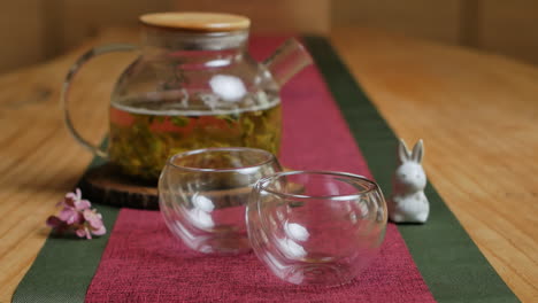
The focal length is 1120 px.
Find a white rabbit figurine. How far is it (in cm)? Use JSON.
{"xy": [409, 187], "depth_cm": 80.6}
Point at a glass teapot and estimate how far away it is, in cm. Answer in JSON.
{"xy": [192, 91], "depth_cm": 85.9}
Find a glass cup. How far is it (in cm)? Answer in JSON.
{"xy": [316, 225], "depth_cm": 70.2}
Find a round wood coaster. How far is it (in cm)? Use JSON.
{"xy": [145, 192], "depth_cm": 84.6}
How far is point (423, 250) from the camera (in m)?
0.754
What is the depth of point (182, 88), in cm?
86.2
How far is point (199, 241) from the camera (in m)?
0.756
